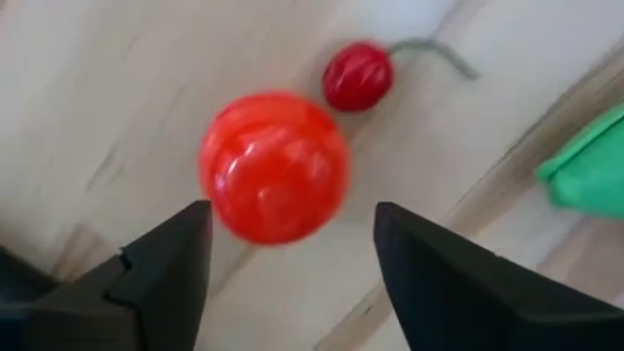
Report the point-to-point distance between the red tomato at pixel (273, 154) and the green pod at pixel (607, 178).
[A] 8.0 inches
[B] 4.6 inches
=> B
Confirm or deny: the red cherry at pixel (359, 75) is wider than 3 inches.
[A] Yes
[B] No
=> B
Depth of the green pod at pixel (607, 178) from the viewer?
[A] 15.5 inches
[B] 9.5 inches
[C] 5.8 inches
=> C
